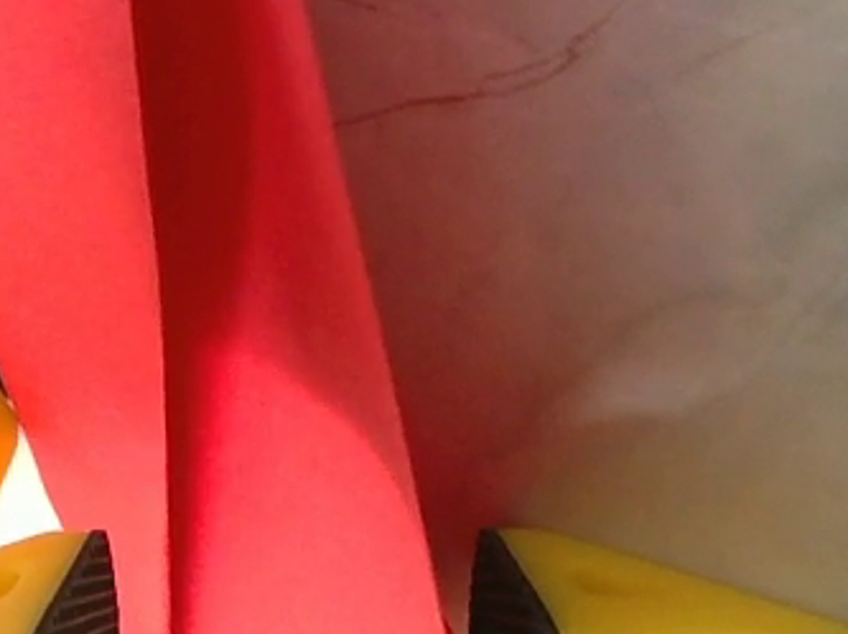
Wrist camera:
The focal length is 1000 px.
Operator: For the TCP to reach the sheet near [59, 47], what translation is needed in the TCP frame?
A: right: 23 mm, up: 42 mm, forward: 29 mm
B: left: 23 mm, up: 42 mm, forward: 29 mm
C: left: 23 mm, down: 42 mm, forward: 29 mm
D: right: 23 mm, down: 42 mm, forward: 29 mm
Robot: B: left: 23 mm, up: 42 mm, forward: 29 mm
